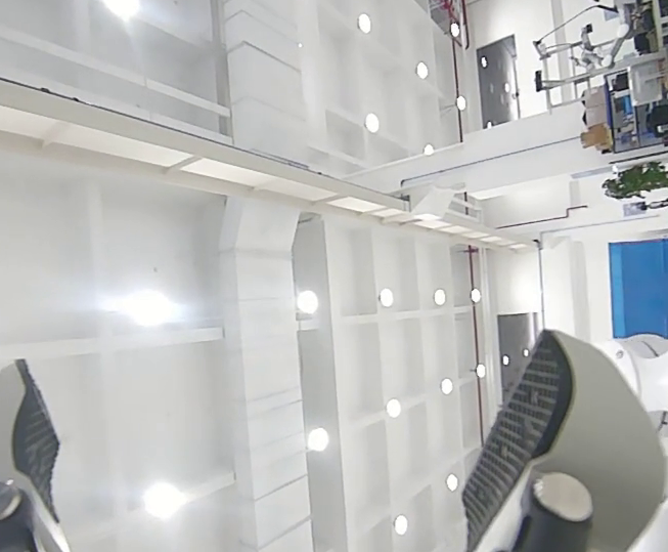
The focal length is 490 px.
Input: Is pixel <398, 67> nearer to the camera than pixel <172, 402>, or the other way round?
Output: Pixel <172, 402>
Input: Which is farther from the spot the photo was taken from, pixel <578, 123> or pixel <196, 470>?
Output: Pixel <578, 123>
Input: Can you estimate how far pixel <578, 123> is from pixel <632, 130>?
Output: 0.62m
